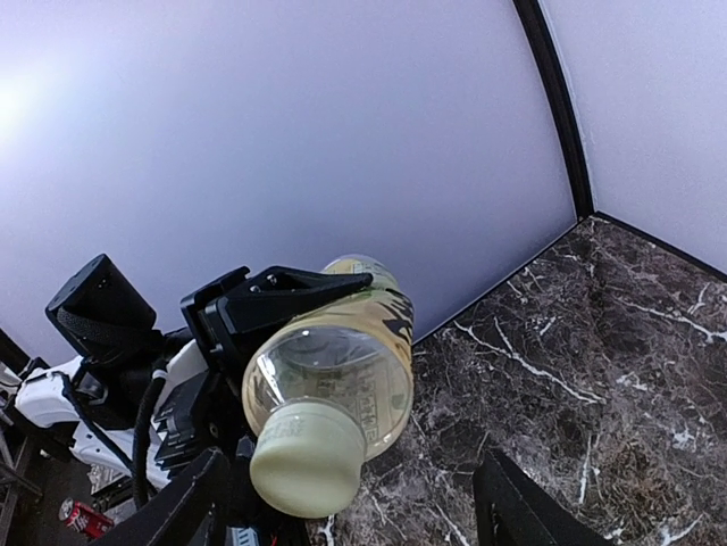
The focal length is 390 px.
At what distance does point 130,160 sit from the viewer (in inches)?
17.04

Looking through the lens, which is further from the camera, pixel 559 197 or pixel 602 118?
pixel 559 197

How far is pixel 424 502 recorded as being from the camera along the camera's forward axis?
1.394 feet

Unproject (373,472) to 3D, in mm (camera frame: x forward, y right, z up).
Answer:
(492, 28, -275)

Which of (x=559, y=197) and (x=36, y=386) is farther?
(x=559, y=197)

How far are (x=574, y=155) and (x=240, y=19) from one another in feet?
1.97

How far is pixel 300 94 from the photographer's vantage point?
0.47m

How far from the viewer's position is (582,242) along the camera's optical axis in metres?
0.61

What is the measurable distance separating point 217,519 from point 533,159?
27.64 inches

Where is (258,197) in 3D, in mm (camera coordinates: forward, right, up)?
(510, -128, 104)

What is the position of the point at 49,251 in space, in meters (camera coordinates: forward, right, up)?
(0.438, -0.433, 0.032)

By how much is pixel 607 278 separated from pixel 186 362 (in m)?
0.60

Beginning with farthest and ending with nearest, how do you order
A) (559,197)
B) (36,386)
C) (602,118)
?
(559,197) > (602,118) > (36,386)

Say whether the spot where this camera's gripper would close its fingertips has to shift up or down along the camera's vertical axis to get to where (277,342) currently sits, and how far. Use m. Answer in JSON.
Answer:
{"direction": "up", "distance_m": 0.028}

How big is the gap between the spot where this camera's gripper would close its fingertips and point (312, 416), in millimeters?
18

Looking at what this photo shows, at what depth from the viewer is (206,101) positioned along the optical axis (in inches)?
17.14

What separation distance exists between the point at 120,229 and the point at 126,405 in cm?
30.3

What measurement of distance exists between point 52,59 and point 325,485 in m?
0.56

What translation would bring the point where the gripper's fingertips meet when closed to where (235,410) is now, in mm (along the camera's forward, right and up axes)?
(85, -58, -15)

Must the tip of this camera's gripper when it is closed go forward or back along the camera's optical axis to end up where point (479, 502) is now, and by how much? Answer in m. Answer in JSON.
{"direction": "back", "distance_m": 0.018}

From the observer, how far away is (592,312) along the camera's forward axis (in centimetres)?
50.4

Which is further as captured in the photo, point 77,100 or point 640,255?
point 640,255

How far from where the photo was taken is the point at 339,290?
0.663 feet

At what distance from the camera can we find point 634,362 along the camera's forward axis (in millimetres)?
410

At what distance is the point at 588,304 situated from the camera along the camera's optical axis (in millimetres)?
517

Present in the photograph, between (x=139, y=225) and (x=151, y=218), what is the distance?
0.068ft

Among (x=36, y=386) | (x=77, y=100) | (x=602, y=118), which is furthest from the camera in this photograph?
(x=602, y=118)
